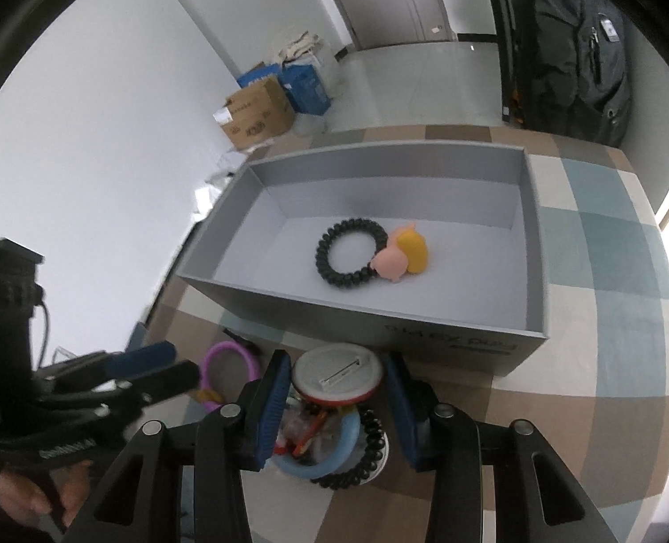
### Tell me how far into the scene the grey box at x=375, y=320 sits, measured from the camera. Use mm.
91 mm

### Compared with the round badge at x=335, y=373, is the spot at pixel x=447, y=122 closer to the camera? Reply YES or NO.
NO

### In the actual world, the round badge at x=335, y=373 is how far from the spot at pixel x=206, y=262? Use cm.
10.9 cm

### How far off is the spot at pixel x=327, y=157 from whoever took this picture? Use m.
0.158 m

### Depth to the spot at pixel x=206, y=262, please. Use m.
0.163 m

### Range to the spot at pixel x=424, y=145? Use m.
0.126 m

